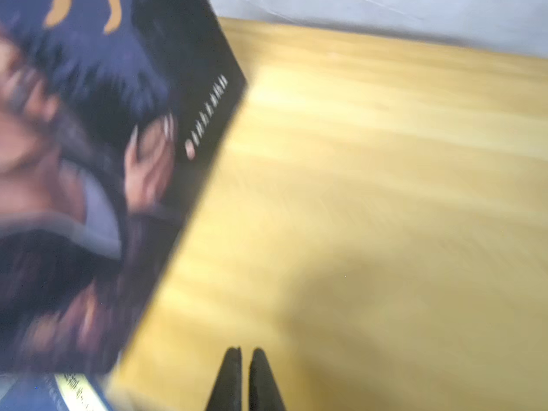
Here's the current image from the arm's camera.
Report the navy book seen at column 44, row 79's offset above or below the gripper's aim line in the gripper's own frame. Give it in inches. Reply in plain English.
A correction of 3.1 in up.
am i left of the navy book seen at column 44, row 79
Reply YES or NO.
NO.
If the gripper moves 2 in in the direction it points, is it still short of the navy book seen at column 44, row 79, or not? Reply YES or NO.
NO.
